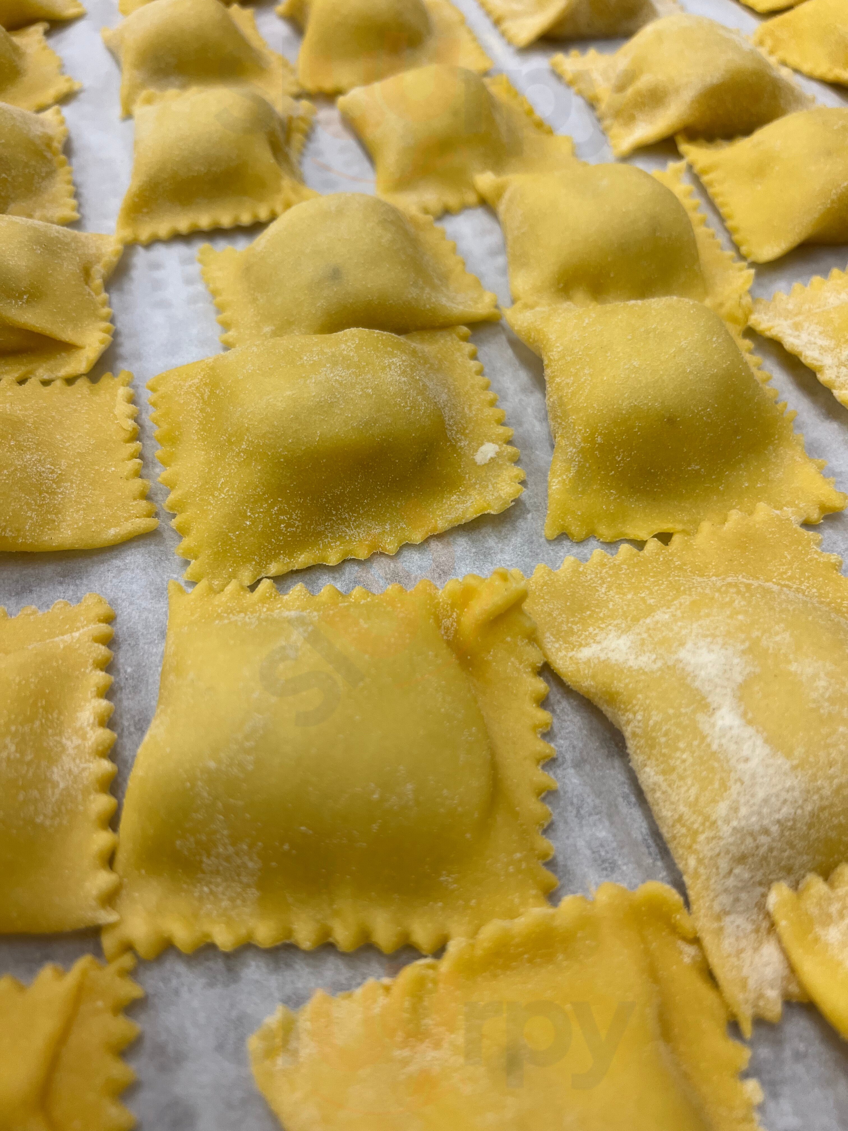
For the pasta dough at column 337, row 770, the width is 57 millimetres.
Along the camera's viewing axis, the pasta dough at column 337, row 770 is 124 millimetres out.
